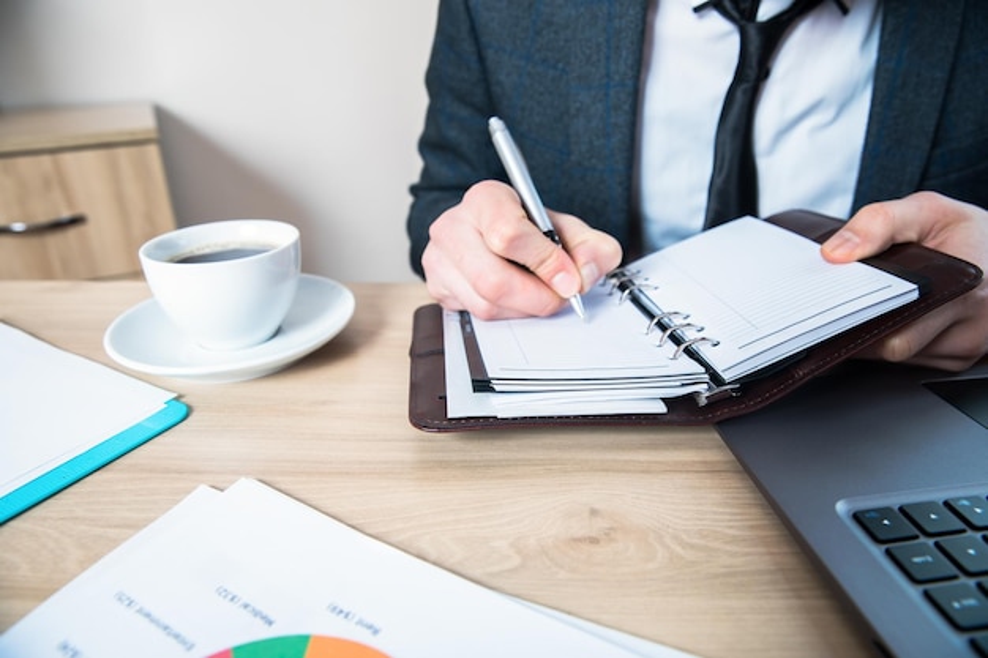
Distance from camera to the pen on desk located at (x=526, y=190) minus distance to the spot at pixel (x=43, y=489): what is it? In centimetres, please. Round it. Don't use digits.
Twelve centimetres
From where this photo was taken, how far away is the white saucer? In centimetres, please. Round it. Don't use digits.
Forty-one centimetres
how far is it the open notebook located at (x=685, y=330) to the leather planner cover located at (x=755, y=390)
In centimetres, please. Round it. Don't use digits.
Four centimetres
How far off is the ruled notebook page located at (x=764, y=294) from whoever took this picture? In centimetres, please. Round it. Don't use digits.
Thirty-nine centimetres
